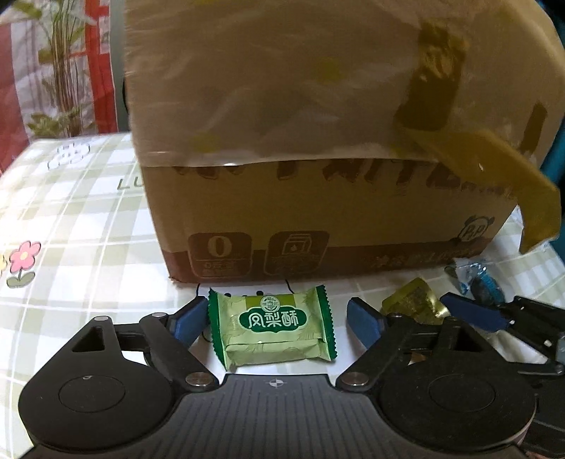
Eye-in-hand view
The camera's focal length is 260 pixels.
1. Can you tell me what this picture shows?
A black gripper is positioned around a small green and gold wrapped packet on a patterned tablecloth, with a large brown cardboard box behind it and other wrapped items to the right.
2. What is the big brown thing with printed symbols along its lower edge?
It is a cardboard box.
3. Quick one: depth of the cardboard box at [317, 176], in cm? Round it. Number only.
12
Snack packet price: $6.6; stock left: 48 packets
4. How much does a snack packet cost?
$6.6
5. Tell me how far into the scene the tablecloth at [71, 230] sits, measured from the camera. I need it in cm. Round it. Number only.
18
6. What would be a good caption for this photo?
A black gripper reaches for a small green packet beside a cardboard box.
